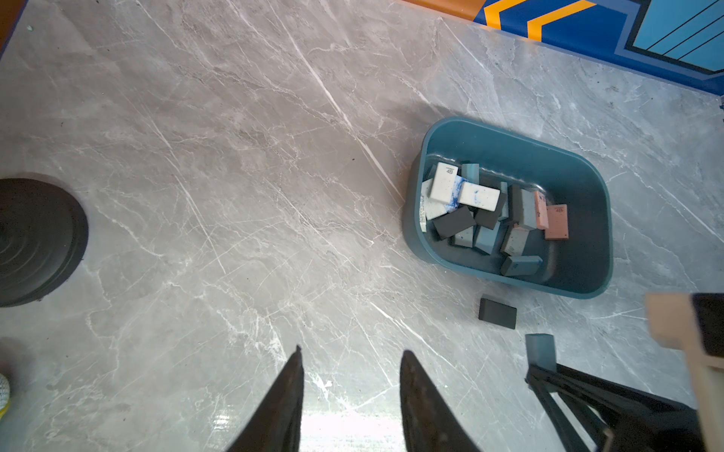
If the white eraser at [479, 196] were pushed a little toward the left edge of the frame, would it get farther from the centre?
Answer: no
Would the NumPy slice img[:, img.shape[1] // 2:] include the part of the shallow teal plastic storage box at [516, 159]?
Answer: yes
